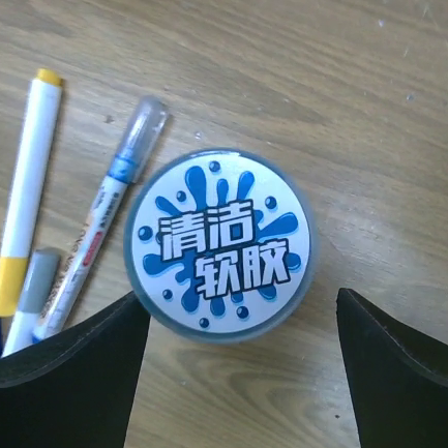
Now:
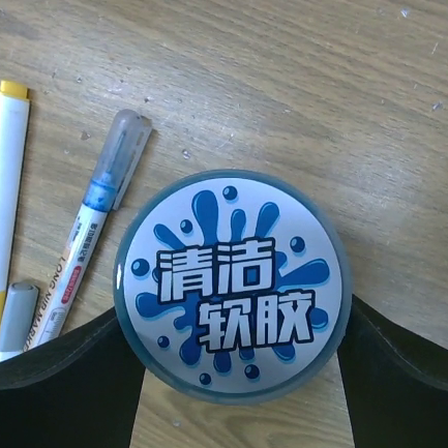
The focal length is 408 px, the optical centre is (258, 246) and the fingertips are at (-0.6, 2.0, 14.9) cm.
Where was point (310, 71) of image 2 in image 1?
[305, 68]
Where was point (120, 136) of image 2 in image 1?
[142, 118]
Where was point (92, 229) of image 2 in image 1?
[114, 197]
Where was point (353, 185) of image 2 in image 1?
[341, 162]
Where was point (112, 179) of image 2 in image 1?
[133, 155]
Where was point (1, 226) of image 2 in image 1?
[28, 198]
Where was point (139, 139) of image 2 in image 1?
[158, 121]
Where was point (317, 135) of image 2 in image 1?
[310, 120]
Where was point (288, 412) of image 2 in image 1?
[288, 368]
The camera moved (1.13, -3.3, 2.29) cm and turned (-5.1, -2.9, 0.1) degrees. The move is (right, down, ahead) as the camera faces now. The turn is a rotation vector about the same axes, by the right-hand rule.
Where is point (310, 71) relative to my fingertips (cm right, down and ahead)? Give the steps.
In image 1: (305, 68)
Lens distortion: small
Without the rotation = (305, 68) rotated by (5.1, 2.9, -0.1) degrees = (328, 21)
Shift in y = 21 - 71 = -50 px
Pixels from centre = 21 - 246 = -225 px
Depth = (focal length * move down - pixels from centre * move ahead) / shift = (408 * (-3.3) - (-225) * 2.29) / (-50) = (-1346.4 - (-515.25)) / (-50) = -831.15 / (-50) = 16.6 cm
Right of the camera = (x - centre x) * depth / focal length = (310 - 258) * 16.6 / 408 = 2.1 cm
Down from the camera = (y - centre y) * depth / focal length = (71 - 246) * 16.6 / 408 = -7.1 cm
From the fingertips = (right, down, depth) - fingertips = (2.1, -7.1, 16.6) - (-0.6, 2.0, 14.9) = (2.7, -9.1, 1.7) cm
Would closing now pinch that exact spot? no
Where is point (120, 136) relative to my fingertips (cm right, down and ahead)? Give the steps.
In image 1: (142, 118)
Lens distortion: small
Without the rotation = (142, 118) rotated by (5.1, 2.9, -0.1) degrees = (160, 79)
Shift in y = 79 - 136 = -57 px
Pixels from centre = 79 - 246 = -167 px
Depth = (focal length * move down - pixels from centre * move ahead) / shift = (408 * (-3.3) - (-167) * 2.29) / (-57) = (-1346.4 - (-382.43)) / (-57) = -963.97 / (-57) = 16.9 cm
Right of the camera = (x - centre x) * depth / focal length = (120 - 258) * 16.9 / 408 = -5.7 cm
Down from the camera = (y - centre y) * depth / focal length = (136 - 246) * 16.9 / 408 = -4.6 cm
From the fingertips = (right, down, depth) - fingertips = (-5.7, -4.6, 16.9) - (-0.6, 2.0, 14.9) = (-5.1, -6.6, 2.0) cm
Would closing now pinch that exact spot? no
